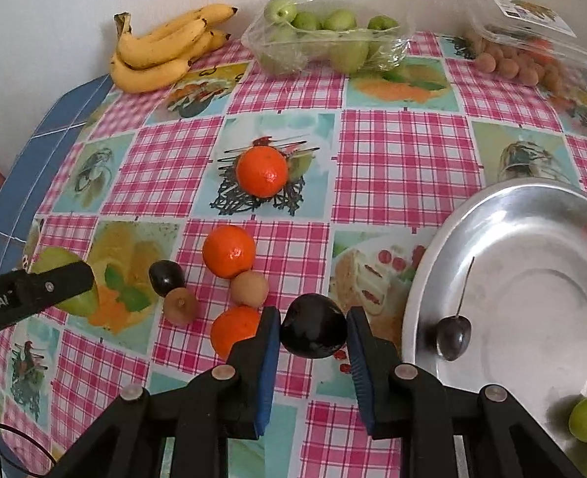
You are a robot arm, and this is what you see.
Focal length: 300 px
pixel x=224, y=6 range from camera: 0.329 metres
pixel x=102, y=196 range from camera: 0.292 metres
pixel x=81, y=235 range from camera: 0.273 metres
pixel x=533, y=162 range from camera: 0.203 metres
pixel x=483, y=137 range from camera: 0.224 metres
